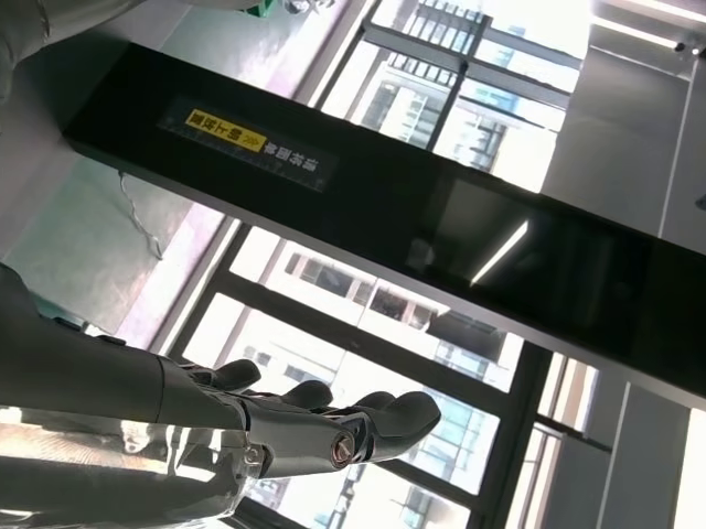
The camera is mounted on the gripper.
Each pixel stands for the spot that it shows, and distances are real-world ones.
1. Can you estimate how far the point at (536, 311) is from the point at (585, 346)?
5 cm
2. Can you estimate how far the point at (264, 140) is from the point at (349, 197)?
12 cm
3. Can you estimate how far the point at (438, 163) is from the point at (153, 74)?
35 cm
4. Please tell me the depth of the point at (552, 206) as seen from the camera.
52 cm
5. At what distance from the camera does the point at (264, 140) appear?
52 cm
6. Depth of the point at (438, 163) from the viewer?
53 cm
